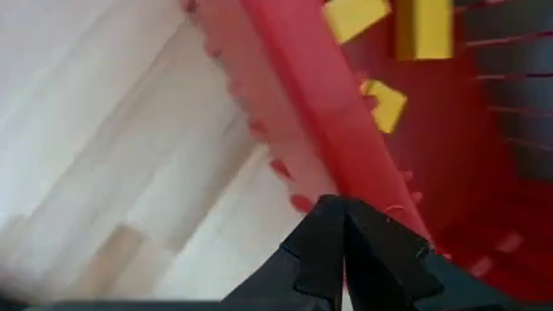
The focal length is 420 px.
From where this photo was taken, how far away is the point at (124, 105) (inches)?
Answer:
11.0 inches.
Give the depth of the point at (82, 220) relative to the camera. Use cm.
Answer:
28.3 centimeters.
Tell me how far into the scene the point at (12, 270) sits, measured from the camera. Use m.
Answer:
0.276 meters.
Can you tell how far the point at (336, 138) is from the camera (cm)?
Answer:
12.8 centimeters.
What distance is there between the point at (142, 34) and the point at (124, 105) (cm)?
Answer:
4.8 centimeters.
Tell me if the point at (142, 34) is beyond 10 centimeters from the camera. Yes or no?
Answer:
Yes.
